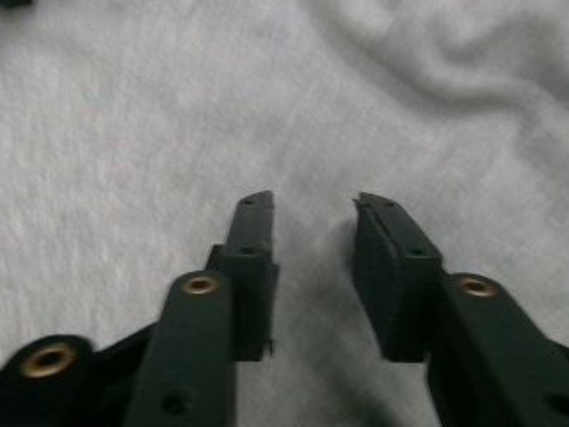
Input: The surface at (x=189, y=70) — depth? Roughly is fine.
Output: 142 mm
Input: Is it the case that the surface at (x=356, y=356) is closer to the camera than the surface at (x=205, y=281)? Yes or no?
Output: no
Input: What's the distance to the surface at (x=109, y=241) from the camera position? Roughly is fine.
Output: 115 mm
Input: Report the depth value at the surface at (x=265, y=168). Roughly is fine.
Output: 125 mm
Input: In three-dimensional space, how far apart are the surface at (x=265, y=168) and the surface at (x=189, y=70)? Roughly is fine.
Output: 51 mm
